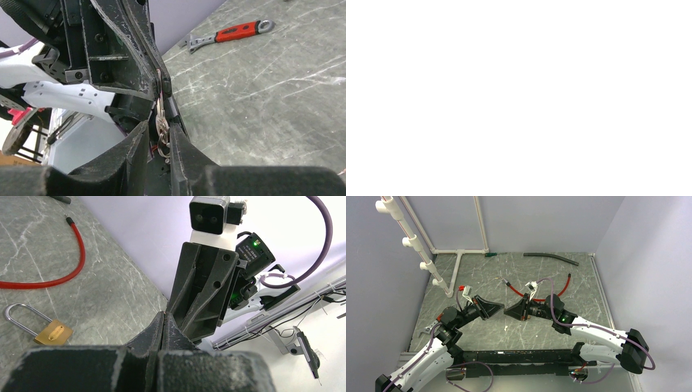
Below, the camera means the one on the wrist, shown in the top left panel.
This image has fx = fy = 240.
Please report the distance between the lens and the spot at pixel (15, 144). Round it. 167 centimeters
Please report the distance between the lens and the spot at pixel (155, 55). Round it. 15 centimeters
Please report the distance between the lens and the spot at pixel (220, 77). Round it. 51 centimeters
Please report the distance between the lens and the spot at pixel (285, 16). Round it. 49 centimeters
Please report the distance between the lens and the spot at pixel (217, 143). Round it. 43 centimeters
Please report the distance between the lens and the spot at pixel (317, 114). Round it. 35 centimeters
